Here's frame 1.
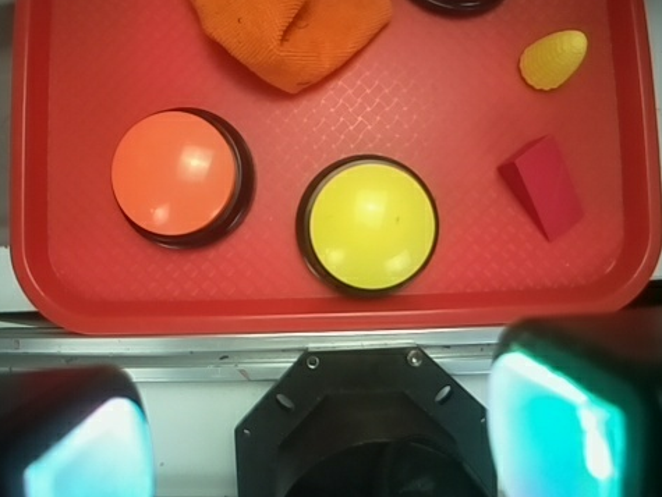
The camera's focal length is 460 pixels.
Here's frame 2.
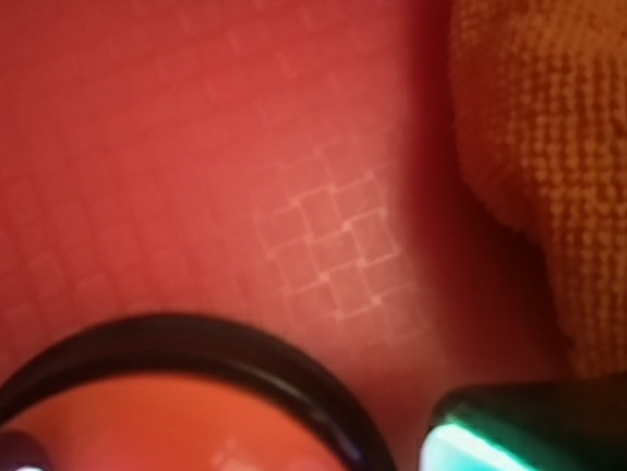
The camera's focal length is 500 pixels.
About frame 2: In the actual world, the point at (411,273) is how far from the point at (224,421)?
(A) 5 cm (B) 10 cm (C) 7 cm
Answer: A
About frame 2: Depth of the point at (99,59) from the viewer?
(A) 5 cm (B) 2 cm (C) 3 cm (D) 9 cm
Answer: D
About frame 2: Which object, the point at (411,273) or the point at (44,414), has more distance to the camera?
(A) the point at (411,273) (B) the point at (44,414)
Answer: A
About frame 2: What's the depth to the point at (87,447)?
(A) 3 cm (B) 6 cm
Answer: B
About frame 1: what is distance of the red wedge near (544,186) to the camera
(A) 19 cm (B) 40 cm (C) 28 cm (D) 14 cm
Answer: C
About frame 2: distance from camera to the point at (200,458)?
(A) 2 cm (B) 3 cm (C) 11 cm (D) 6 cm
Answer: D
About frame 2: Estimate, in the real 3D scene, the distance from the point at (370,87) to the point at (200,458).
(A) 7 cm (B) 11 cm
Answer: A
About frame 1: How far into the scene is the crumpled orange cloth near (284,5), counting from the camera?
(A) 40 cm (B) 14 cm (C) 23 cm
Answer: C
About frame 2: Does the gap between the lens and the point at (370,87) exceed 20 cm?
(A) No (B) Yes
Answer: A
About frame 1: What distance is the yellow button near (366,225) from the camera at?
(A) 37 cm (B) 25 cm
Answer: B
